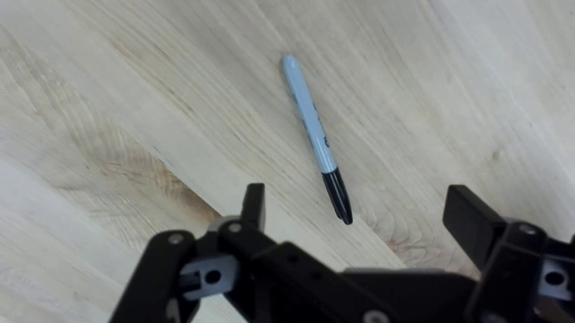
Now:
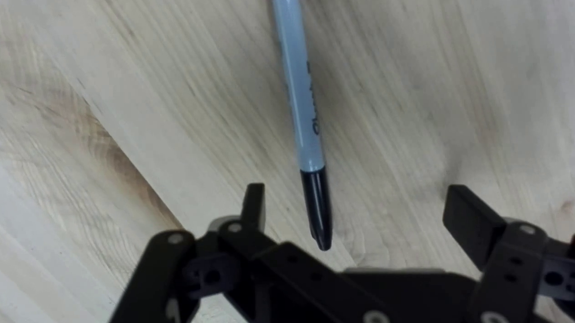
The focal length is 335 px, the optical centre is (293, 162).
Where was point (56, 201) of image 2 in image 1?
[143, 240]
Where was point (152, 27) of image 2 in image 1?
[204, 102]
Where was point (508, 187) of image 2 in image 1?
[457, 151]
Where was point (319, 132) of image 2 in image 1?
[329, 145]
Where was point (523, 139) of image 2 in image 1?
[457, 119]
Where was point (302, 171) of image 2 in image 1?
[323, 173]
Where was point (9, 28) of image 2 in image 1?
[101, 124]
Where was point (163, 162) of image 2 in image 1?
[223, 191]
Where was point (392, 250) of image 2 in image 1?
[394, 213]
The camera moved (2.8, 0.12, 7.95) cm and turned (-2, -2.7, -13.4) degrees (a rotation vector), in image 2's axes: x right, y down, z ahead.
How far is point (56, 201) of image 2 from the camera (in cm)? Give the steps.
Same point in image 1: (143, 240)
Lens distortion: small
Without the rotation = (143, 240) rotated by (2, 2.7, 13.4) degrees = (150, 192)
Disparity in x = 150 - 56 = 94 px
Pixels from centre = 150 - 293 = -143 px
Depth = (focal length * move right - pixels from centre * move ahead) / disparity = (335 * 2.8 - (-143) * 7.95) / 94 = (938 - (-1136.85)) / 94 = 2074.85 / 94 = 22.1 cm
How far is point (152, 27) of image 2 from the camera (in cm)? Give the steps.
Same point in image 1: (204, 102)
Lens distortion: small
Without the rotation = (204, 102) rotated by (2, 2.7, 13.4) degrees = (237, 73)
Disparity in x = 237 - 152 = 85 px
Pixels from centre = 237 - 293 = -56 px
Depth = (focal length * move right - pixels from centre * move ahead) / disparity = (335 * 2.8 - (-56) * 7.95) / 85 = (938 - (-445.2)) / 85 = 1383.2 / 85 = 16.3 cm
